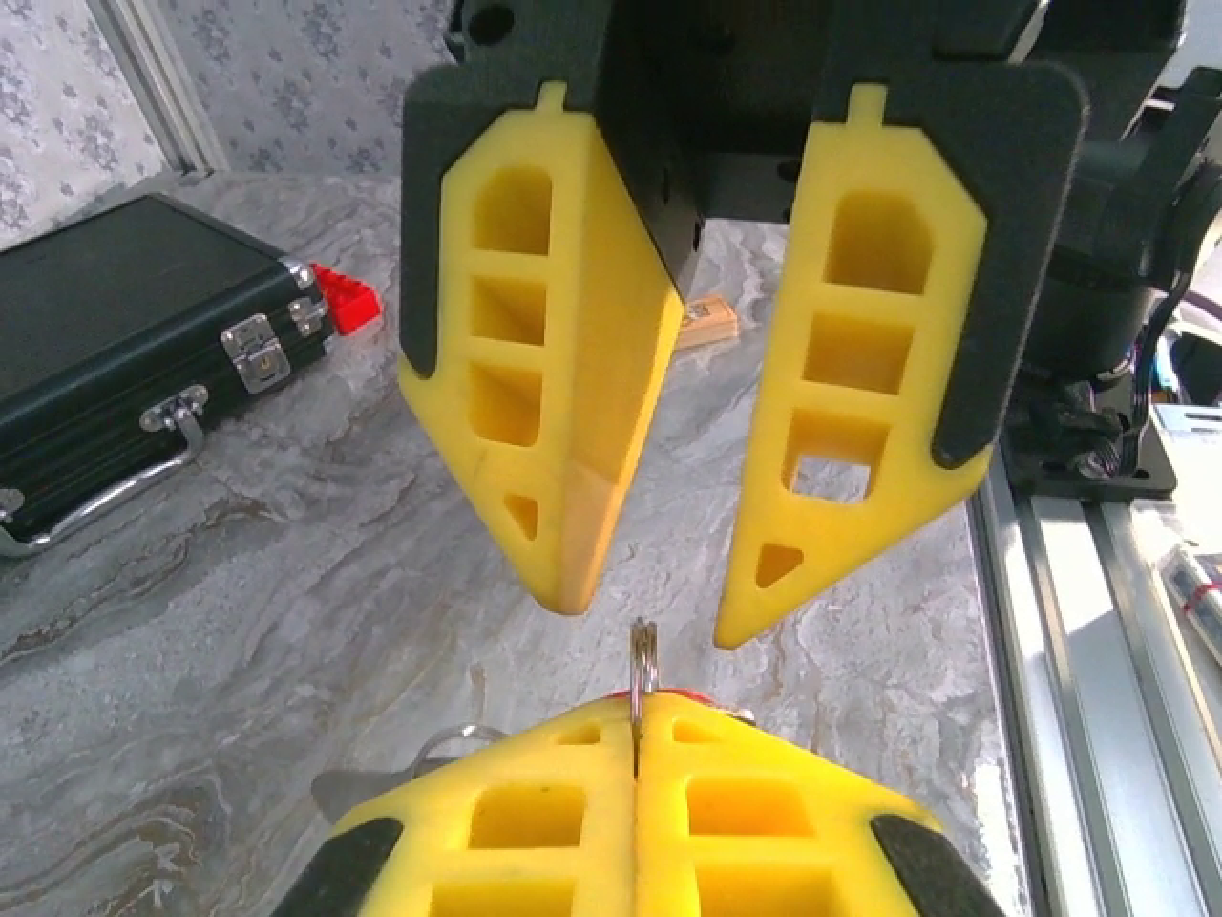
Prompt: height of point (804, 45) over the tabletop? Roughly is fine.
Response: 24 cm

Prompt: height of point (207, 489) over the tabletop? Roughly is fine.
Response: 0 cm

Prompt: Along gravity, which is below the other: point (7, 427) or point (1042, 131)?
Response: point (7, 427)

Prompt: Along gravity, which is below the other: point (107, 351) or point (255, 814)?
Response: point (255, 814)

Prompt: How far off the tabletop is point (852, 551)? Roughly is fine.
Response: 20 cm

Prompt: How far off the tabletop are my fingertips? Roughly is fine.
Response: 18 cm

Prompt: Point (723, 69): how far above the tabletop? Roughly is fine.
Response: 23 cm

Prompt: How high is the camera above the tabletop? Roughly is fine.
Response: 27 cm

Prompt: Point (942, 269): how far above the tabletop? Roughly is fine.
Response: 23 cm

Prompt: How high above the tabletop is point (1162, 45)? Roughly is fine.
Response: 24 cm

